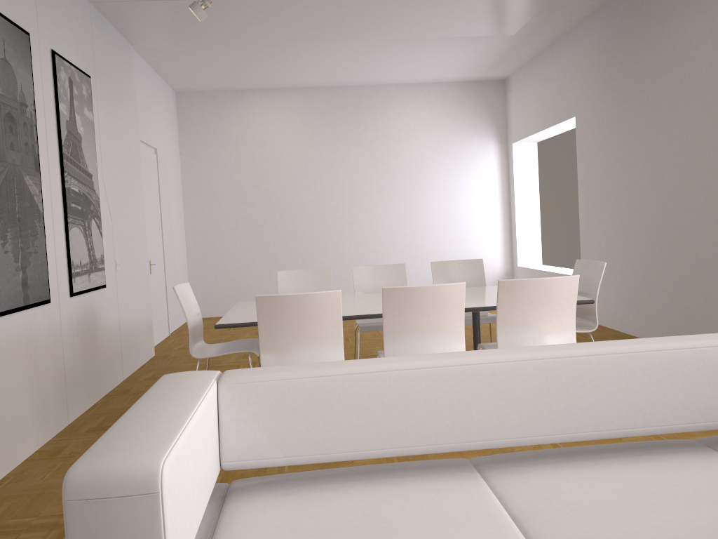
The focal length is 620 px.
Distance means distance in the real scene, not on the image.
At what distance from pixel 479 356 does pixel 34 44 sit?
3837 millimetres

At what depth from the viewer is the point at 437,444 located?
179 cm

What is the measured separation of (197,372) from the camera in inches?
73.9

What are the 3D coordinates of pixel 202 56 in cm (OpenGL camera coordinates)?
(-195, 249, -774)

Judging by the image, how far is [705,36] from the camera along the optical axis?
5.00 metres

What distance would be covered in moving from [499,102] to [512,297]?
7118 mm

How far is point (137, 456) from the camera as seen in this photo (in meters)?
1.18

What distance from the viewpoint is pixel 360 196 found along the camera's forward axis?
9.85 metres

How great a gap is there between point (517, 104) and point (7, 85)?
24.3 feet

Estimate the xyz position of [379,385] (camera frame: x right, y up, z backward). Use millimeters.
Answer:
(60, -374, -1801)

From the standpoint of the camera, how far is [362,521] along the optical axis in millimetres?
1559

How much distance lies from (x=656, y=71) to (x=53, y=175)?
17.0 ft

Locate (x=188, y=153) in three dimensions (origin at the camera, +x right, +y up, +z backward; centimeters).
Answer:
(-264, 159, -961)

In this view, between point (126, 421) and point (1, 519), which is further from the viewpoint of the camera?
point (1, 519)

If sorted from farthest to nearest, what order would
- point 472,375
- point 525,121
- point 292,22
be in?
point 525,121 > point 292,22 > point 472,375

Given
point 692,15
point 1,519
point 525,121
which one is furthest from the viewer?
point 525,121

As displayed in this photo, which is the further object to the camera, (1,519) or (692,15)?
(692,15)

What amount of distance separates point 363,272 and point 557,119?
4.01 metres

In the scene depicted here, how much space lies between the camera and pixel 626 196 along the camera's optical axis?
6381mm

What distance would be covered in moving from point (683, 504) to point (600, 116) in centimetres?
599

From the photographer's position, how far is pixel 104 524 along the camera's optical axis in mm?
1120

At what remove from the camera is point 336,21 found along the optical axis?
6.18 m
